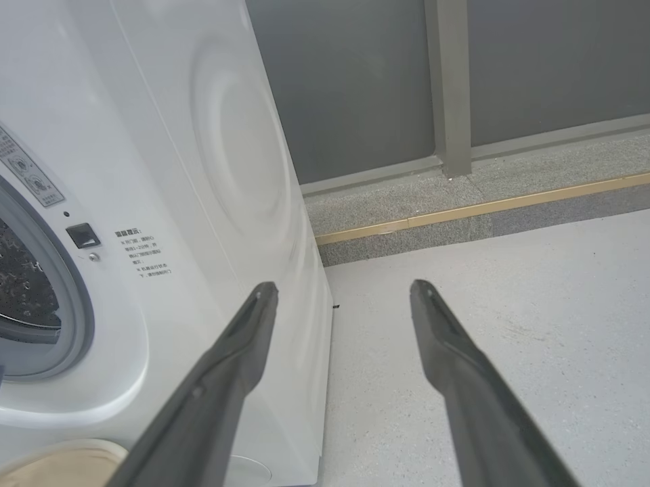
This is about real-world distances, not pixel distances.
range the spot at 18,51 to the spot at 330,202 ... 957 mm.
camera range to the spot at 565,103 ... 996 mm.
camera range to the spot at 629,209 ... 874 mm.
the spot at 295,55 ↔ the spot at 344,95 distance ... 180 mm.
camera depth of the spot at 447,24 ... 859 mm.
